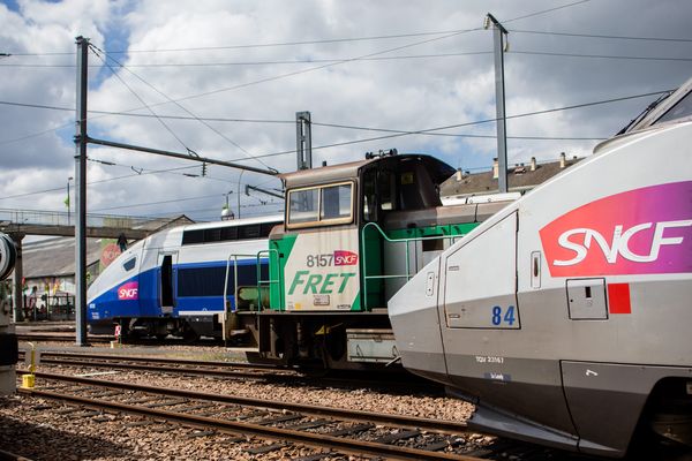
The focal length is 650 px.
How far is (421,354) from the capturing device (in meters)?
5.06

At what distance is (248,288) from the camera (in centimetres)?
1168

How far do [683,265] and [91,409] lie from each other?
7.89 metres

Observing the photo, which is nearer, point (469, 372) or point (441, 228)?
point (469, 372)

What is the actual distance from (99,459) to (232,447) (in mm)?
1258

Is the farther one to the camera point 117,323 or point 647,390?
point 117,323

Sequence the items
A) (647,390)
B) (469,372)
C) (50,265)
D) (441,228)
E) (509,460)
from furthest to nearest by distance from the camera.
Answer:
(50,265)
(441,228)
(509,460)
(469,372)
(647,390)

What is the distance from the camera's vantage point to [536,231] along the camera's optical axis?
4.18 metres

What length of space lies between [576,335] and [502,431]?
1.13 meters

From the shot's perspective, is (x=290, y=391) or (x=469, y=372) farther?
(x=290, y=391)

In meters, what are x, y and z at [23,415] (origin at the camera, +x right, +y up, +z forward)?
(-4.22, -2.42, 8.48)

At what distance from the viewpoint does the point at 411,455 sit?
5.77 m

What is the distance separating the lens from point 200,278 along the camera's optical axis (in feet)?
62.3

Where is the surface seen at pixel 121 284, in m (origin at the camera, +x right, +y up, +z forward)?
(-7.25, -1.73, 20.94)

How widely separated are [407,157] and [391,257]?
61.8 inches

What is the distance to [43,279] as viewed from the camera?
175 feet

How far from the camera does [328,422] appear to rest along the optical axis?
7.52 meters

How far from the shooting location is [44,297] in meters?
48.1

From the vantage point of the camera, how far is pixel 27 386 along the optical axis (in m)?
10.4

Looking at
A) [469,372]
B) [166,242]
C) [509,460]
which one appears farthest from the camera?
[166,242]

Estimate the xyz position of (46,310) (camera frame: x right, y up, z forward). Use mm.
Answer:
(-21844, -5850, 47312)

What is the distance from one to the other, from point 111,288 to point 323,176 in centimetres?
1393

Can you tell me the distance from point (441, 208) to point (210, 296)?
10.8m
